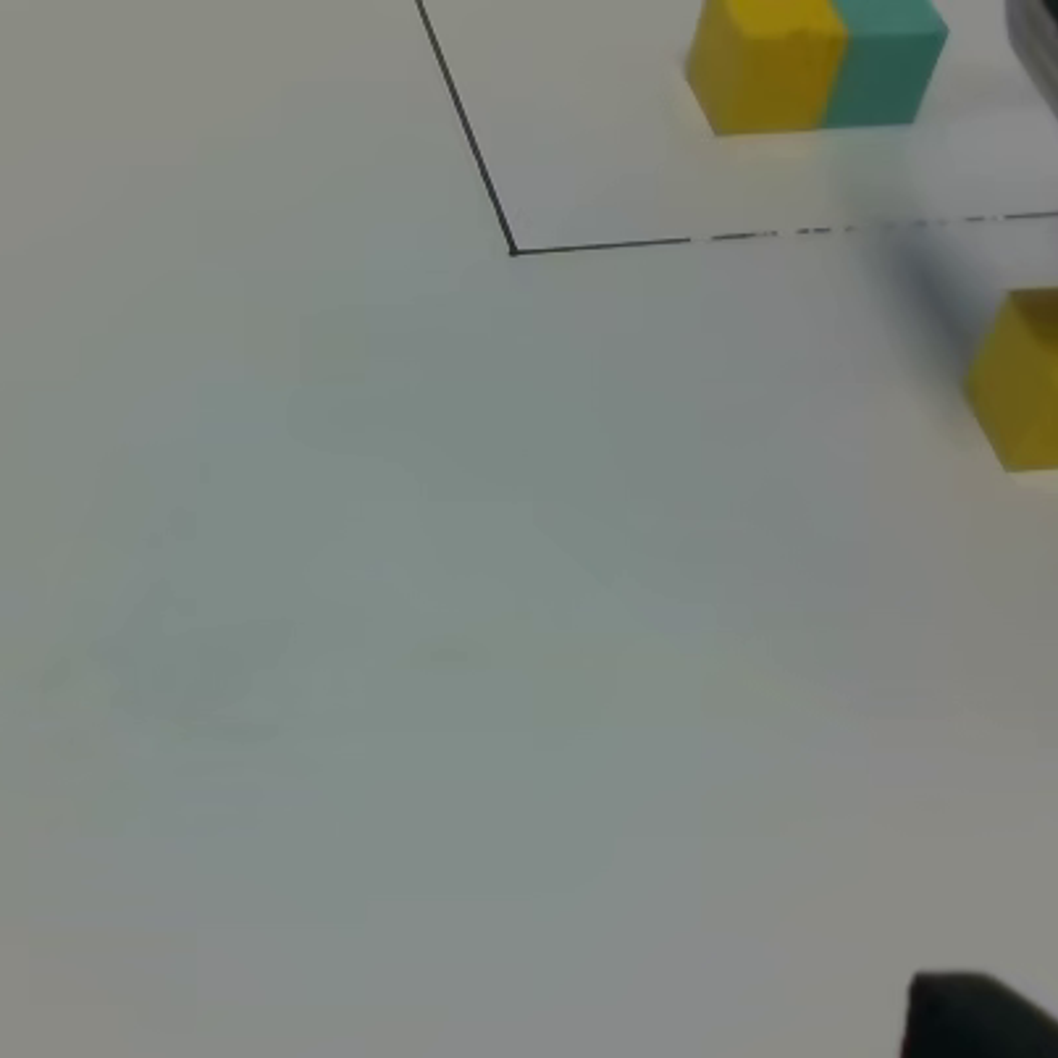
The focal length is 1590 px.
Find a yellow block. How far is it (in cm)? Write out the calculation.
Location: (765, 61)
Endpoints: (689, 65), (838, 65)
Span in pixels = 838 - 689 = 149 px
Real span ~ 5.2 cm
Depth = focal length * real span / span in pixels = 1590 * 5.2 / 149 = 55.5 cm
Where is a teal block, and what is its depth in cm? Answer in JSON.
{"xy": [886, 56], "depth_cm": 54.9}
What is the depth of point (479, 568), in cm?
43.6
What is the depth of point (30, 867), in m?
0.374
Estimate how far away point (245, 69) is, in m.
0.567
